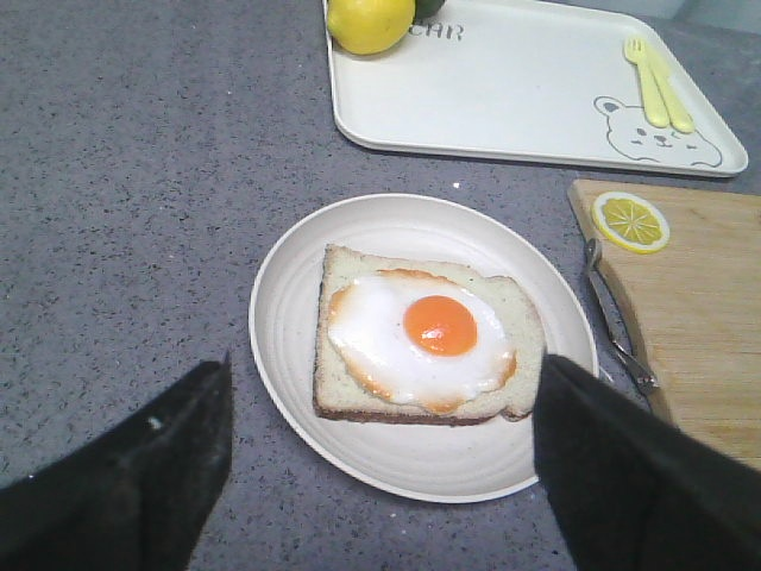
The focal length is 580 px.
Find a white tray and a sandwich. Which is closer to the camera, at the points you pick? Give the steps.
White tray: at (523, 83), depth ≈ 55.1 cm
Sandwich: at (422, 337), depth ≈ 31.6 cm
Compare the depths: 31.6 < 55.1
Closer: sandwich
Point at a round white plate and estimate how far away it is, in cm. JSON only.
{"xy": [358, 446], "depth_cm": 29.4}
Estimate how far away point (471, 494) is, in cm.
27.3
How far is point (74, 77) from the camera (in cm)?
43.3
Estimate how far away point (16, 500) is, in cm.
6.6
